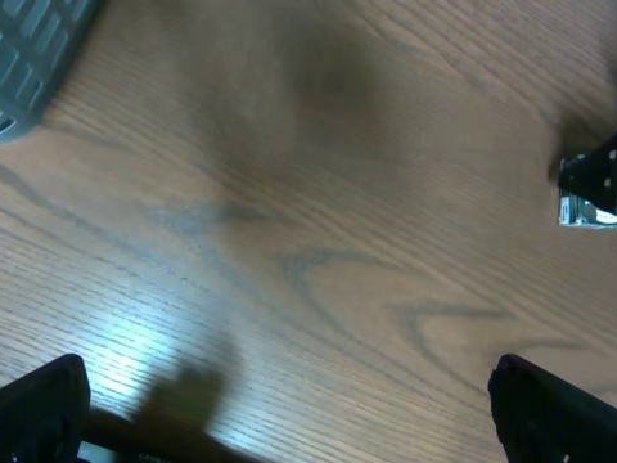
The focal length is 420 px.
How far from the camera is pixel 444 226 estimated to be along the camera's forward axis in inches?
14.74

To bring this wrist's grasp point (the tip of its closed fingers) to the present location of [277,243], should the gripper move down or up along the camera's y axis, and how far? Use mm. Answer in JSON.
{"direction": "up", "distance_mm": 24}

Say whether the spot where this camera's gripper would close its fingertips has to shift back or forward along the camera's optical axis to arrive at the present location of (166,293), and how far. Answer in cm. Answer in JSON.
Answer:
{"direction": "forward", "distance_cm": 22.4}

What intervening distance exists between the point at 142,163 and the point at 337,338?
21.1 centimetres

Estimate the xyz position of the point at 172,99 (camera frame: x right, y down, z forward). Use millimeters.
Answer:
(-109, -105, 327)

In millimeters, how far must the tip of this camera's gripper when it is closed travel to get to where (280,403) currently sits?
263

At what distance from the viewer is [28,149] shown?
0.302 meters

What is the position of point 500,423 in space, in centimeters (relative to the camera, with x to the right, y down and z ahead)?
(4.2, 4.3, 9.4)

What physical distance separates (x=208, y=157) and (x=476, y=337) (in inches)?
10.97

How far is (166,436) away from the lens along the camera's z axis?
0.315 metres

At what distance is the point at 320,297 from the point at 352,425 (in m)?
0.110

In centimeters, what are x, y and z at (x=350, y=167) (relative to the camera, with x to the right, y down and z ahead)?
(3.5, -5.4, 35.7)

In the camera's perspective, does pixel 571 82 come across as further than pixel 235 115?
Yes

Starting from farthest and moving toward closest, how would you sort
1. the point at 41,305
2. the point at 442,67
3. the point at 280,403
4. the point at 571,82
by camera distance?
the point at 571,82 → the point at 442,67 → the point at 280,403 → the point at 41,305

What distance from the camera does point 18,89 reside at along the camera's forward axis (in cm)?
23.9

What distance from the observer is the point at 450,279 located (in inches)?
14.71

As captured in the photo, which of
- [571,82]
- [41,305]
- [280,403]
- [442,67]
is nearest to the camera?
[41,305]

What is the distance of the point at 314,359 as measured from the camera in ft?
1.127

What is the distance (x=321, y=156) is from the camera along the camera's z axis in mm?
352

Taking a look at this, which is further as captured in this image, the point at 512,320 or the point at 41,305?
the point at 512,320

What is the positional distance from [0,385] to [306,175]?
0.280 meters

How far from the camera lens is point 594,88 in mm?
417

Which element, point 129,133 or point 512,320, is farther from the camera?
point 512,320

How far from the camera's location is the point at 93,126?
313mm

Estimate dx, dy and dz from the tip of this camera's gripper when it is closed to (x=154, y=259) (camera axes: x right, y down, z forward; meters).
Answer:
(-0.113, -0.012, 0.224)

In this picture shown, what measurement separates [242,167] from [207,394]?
0.182 meters

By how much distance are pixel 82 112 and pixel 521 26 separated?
15.68 inches
